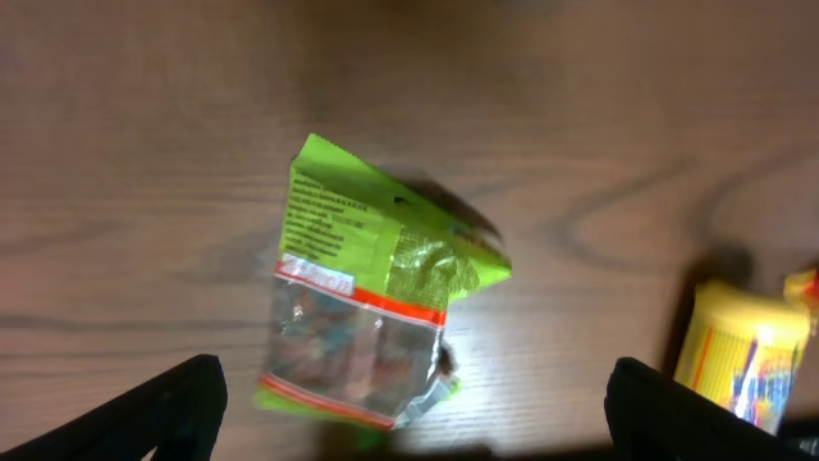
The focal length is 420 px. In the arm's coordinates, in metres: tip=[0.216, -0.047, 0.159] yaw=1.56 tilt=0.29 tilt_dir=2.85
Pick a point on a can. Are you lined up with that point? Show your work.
Can: at (749, 328)
Going straight down, the gripper lands at: (390, 252)
Error right in the image ≈ 0.205 m
Error up in the image ≈ -0.045 m
Image right, in the arm's axes = (cos(yaw), sin(yaw)) = (cos(1.56), sin(1.56)) = (0.011, 1.000)
Image up, in the arm's axes = (-sin(yaw), cos(yaw)) = (-1.000, 0.011)
Move = error right · image right + error up · image up = 0.205 · (0.011, 1.000) + (-0.045) · (-1.000, 0.011) = (0.047, 0.205) m
Goal = tip + move = (0.216, -0.047) + (0.047, 0.205) = (0.263, 0.158) m
Length of the move = √(0.047² + 0.205²) = 0.210 m
Lined up (within 0.02 m)? 0.210 ≥ 0.02, so no
